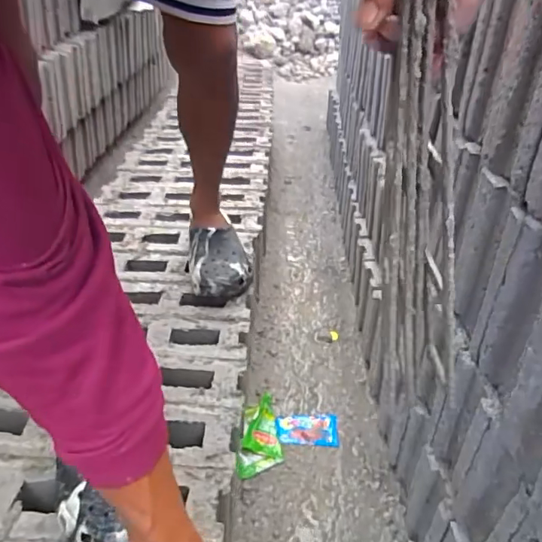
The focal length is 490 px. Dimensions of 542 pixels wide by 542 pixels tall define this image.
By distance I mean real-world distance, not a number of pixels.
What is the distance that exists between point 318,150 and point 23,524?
2.074 meters

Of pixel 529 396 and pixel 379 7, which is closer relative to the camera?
pixel 379 7

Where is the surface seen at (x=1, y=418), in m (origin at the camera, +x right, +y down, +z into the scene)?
(-0.366, 0.200, 0.673)

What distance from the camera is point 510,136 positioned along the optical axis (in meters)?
0.518

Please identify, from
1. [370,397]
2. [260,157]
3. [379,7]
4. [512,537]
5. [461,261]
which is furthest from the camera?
[260,157]

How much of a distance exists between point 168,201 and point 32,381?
0.945 meters

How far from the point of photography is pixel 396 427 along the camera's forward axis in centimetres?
88.2

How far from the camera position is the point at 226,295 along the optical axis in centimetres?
88.2

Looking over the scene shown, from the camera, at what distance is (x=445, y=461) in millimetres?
693

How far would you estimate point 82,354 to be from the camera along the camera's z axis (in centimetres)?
29.1

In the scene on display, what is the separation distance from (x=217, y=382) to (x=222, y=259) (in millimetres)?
264

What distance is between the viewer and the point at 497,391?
553 mm

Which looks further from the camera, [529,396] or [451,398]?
[451,398]

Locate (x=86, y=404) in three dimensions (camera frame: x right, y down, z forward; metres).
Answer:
(-0.113, 0.081, 0.302)

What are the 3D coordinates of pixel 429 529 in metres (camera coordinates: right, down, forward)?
(0.231, 0.377, 0.722)

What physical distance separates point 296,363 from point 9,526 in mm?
687

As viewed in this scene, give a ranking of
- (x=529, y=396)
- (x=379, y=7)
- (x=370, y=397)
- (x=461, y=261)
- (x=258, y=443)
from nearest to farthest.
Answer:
(x=379, y=7) → (x=529, y=396) → (x=461, y=261) → (x=258, y=443) → (x=370, y=397)

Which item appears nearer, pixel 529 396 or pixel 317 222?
pixel 529 396

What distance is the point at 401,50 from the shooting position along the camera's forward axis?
1.049 feet

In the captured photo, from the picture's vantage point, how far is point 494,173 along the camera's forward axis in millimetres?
540

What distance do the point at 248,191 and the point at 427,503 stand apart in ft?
2.617

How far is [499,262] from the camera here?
0.521 m

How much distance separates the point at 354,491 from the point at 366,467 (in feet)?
0.193
